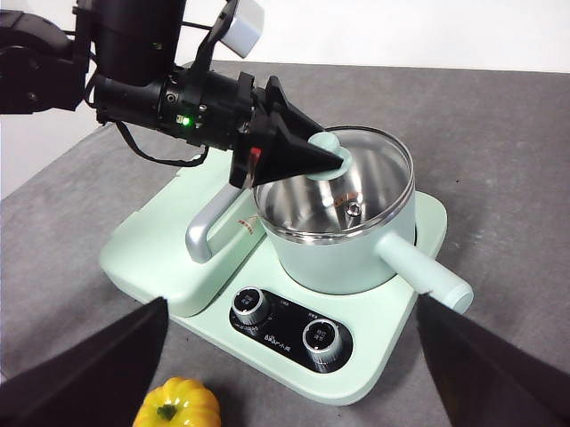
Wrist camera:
gripper approach offset of the steamer at pixel x=338, y=258 (inches): 8.3
the steamer at pixel x=338, y=258 left-right relation to gripper: right
